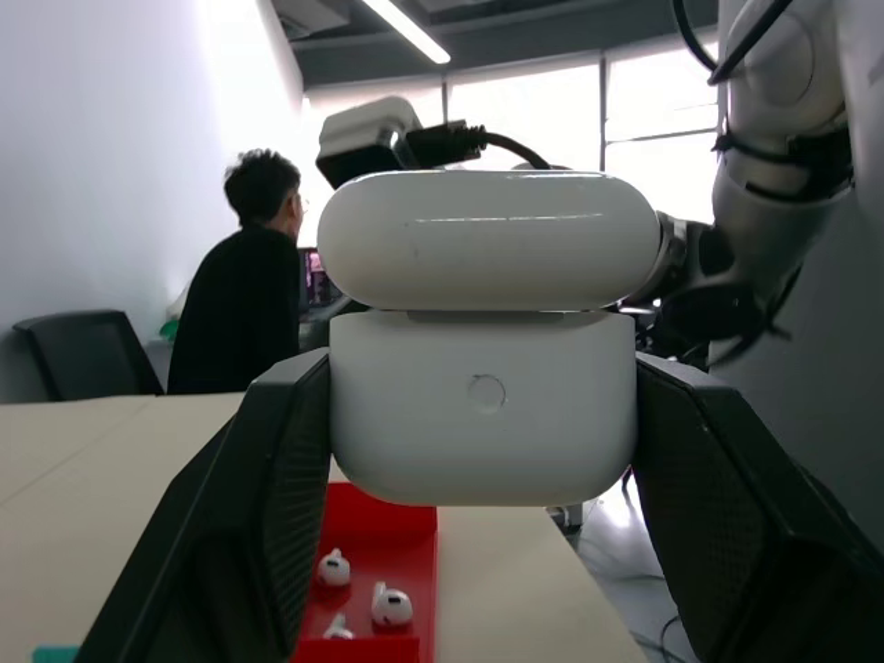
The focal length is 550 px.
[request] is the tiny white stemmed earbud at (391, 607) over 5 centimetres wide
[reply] No
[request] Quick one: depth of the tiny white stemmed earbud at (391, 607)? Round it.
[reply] 28 centimetres
